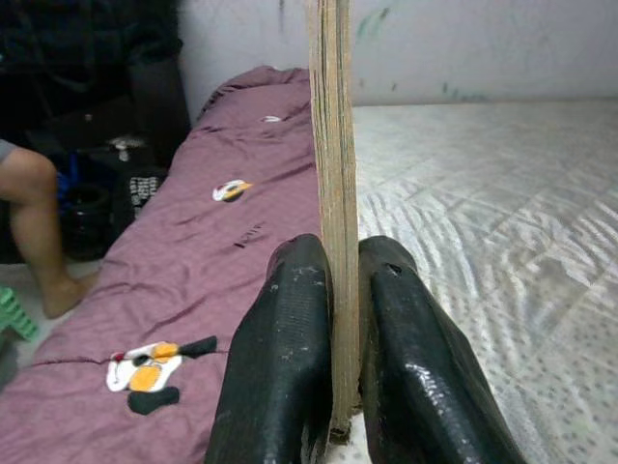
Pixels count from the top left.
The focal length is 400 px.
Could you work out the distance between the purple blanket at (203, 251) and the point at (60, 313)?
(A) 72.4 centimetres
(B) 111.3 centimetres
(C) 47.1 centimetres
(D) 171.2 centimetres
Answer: (A)
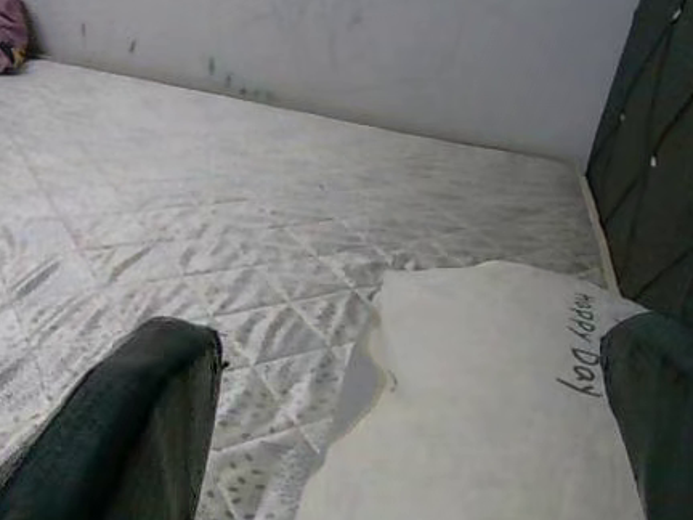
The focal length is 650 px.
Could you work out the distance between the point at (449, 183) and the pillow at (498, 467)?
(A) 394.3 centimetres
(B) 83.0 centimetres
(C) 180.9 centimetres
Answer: (B)
